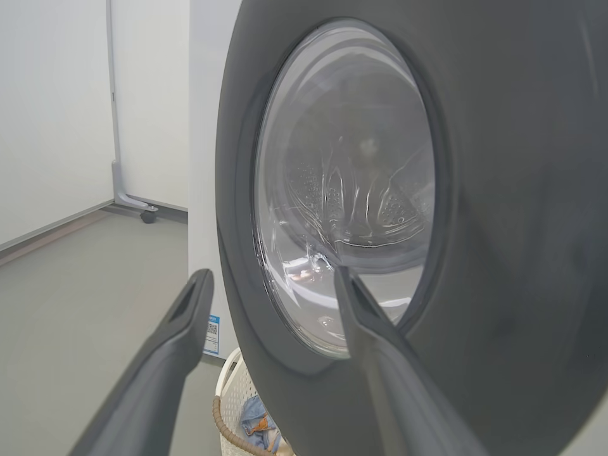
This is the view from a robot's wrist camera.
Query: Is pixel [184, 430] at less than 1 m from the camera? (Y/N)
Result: Y
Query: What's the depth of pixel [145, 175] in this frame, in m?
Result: 1.032 m
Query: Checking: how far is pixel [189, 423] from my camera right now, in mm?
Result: 538 mm
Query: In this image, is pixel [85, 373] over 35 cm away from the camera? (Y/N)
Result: Y
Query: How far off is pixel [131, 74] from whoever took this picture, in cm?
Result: 89.0 cm
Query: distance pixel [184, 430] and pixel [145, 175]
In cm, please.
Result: 81.2 cm
